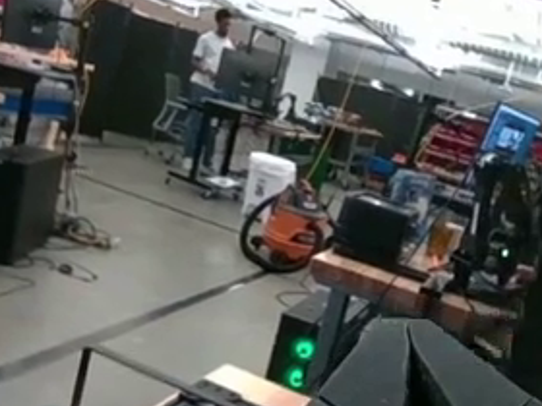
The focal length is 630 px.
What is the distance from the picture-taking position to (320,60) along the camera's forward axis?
5686mm

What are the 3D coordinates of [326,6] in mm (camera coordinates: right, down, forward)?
(501, -1723, 5596)

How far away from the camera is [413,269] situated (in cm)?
189.6

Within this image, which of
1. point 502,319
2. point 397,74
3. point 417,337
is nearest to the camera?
point 417,337

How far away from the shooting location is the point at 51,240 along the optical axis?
4.12 meters

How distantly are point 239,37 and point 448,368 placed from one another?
19.491 feet

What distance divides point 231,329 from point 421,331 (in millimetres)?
3353

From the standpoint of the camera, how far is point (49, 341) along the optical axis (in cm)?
277.9

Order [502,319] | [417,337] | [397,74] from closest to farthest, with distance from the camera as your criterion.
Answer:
[417,337] < [502,319] < [397,74]

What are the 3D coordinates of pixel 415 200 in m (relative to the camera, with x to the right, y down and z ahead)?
(0.527, -0.010, 2.243)

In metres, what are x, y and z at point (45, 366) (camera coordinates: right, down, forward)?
(-0.872, 0.643, 2.546)

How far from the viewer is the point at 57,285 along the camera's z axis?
3.43 meters

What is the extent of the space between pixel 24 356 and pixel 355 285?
1.52m

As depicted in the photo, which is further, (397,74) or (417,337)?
(397,74)

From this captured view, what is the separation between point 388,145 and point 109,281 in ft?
9.05

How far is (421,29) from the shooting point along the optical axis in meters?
5.33

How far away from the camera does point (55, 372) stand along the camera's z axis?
253.0 centimetres

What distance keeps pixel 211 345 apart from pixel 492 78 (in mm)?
3484

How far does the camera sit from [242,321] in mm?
3539

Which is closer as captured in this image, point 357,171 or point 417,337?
point 417,337

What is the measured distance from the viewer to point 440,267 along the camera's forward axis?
1.90 metres

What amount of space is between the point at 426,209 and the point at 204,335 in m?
1.51

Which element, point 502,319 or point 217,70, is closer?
point 502,319
